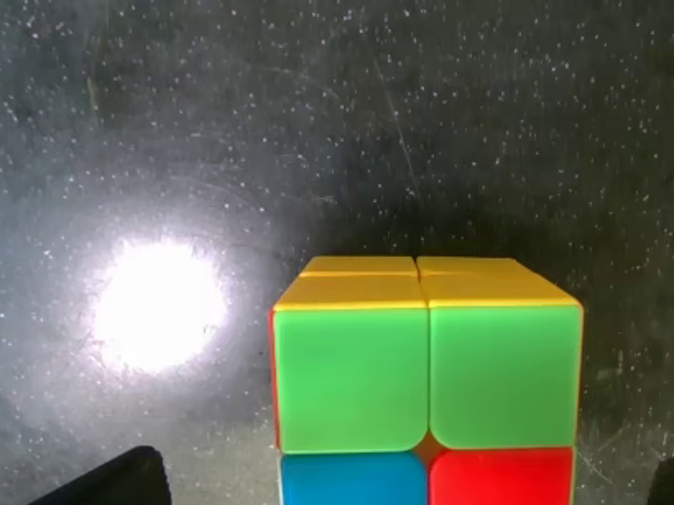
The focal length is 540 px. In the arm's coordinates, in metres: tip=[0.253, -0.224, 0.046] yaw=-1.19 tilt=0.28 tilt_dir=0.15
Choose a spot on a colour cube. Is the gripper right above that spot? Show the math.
Colour cube: at (424, 441)
Spot straight below the gripper: (409, 463)
Offset right in the image ~ 0.001 m
Offset up in the image ~ 0.009 m
Image right, in the arm's axes = (cos(yaw), sin(yaw)) = (cos(-1.19), sin(-1.19)) = (0.372, -0.928)
Image up, in the arm's axes = (-sin(yaw), cos(yaw)) = (0.928, 0.372)
Move = offset right * image right + offset up * image up = 0.001 * (0.372, -0.928) + 0.009 * (0.928, 0.372) = (0.009, 0.002) m
Target = tip + move = (0.253, -0.224) + (0.009, 0.002) = (0.262, -0.222) m
Length of the move = sqrt(0.009**2 + 0.002**2) = 0.009 m
Lined up (within 0.02 m)? 0.009 < 0.02, so yes
